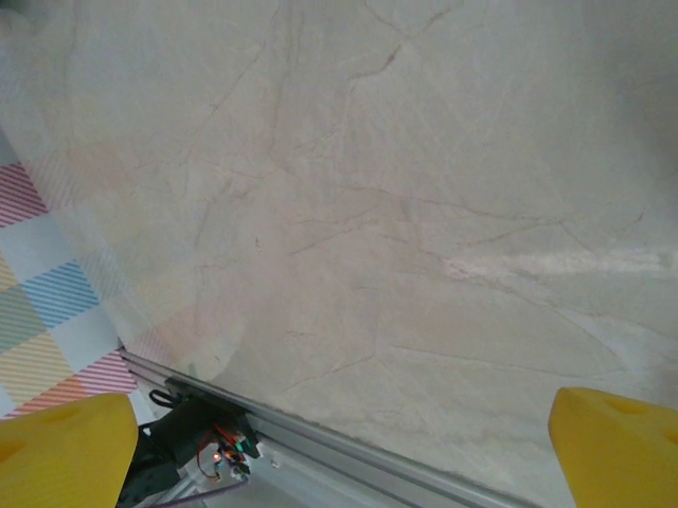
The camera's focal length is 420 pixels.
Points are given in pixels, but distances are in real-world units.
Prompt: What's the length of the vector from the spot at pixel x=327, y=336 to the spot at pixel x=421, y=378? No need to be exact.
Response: 0.07 metres

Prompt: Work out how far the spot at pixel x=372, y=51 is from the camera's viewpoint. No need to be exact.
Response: 0.17 metres

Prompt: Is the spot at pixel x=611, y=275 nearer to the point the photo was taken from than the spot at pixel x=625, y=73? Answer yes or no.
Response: no

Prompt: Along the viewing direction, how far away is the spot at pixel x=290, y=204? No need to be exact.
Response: 0.24 metres

